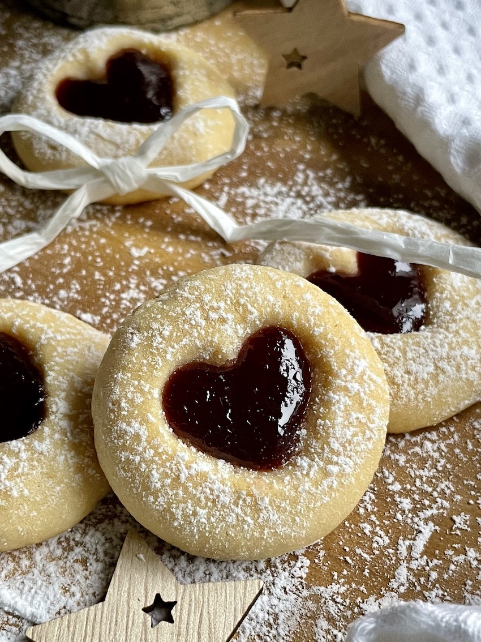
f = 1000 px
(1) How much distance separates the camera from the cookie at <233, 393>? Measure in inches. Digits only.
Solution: 7.3
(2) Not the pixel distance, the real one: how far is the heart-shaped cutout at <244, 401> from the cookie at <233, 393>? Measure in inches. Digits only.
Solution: 0.1
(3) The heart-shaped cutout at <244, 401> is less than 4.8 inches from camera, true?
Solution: no
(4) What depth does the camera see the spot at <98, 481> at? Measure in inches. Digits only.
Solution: 7.5
